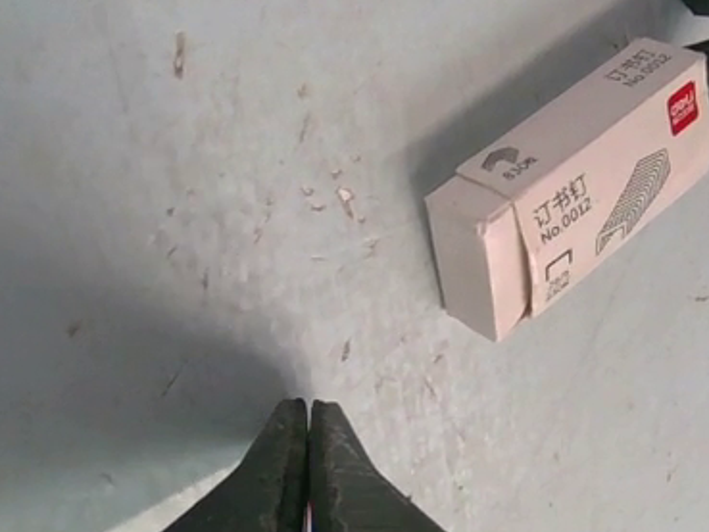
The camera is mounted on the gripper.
The length of the small box near (x=552, y=198) is about seven centimetres.
